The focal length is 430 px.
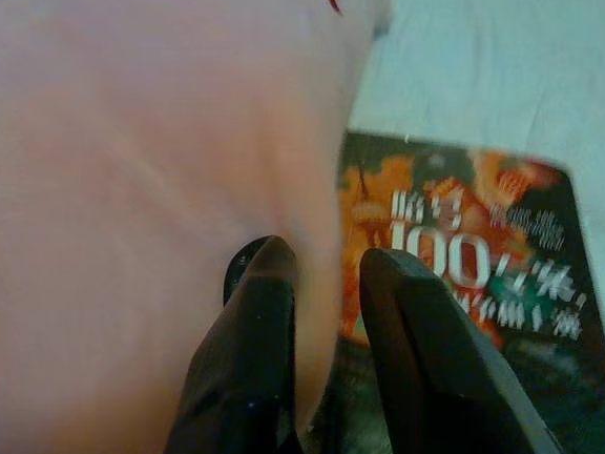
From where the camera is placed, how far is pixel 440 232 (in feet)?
0.537

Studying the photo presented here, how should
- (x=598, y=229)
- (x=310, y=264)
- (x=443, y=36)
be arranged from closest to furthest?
1. (x=310, y=264)
2. (x=598, y=229)
3. (x=443, y=36)

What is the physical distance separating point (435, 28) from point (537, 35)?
62mm

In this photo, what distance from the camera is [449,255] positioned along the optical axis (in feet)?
0.522

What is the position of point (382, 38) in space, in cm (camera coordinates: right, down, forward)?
(4.5, -10.5, 23.6)

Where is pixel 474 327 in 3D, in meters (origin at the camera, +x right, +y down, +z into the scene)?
(0.028, 0.017, 0.071)

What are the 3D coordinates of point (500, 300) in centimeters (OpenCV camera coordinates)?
(7.0, 2.6, 15.2)

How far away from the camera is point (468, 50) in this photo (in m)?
0.241

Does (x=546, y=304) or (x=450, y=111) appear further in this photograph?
(x=450, y=111)

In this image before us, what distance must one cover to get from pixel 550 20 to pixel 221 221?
263 millimetres

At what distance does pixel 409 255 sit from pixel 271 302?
41 millimetres

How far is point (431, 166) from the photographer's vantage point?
0.594 feet

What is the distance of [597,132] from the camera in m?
0.208

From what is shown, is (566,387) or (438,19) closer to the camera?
(566,387)

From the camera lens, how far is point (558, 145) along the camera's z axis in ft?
0.661

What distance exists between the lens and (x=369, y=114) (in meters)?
0.198

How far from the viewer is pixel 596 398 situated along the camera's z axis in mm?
135

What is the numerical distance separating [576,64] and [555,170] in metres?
0.098

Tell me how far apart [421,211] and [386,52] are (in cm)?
10.8

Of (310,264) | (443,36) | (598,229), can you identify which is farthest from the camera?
(443,36)

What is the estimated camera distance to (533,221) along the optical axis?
0.554 ft

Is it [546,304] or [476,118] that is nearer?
[546,304]

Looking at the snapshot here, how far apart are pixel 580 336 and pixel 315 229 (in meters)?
0.098
